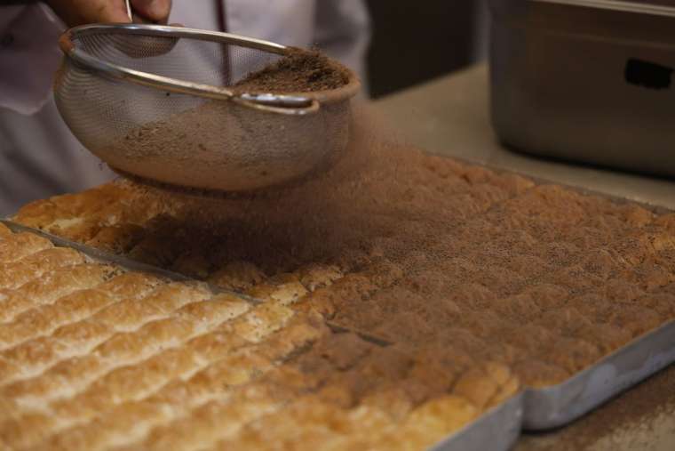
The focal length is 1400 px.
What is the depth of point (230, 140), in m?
0.908
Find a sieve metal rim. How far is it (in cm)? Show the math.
Position in the image: (192, 87)
Opposite edges: (59, 39), (352, 95)
Size in the image = √((352 - 59)² + (95 - 39)²) = 298 px
Actual size ≈ 19.4 cm
Depth = focal length × actual size / size in the image = 1400 × 19.4 / 298 = 91.1 cm
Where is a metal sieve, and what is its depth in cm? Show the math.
Position in the image: (193, 107)
Opposite edges: (57, 75), (345, 144)
Size in the image = √((345 - 57)² + (144 - 75)²) = 296 px
Actual size ≈ 19.6 cm
Depth = focal length × actual size / size in the image = 1400 × 19.6 / 296 = 92.7 cm
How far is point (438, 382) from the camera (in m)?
0.820
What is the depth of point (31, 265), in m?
0.959
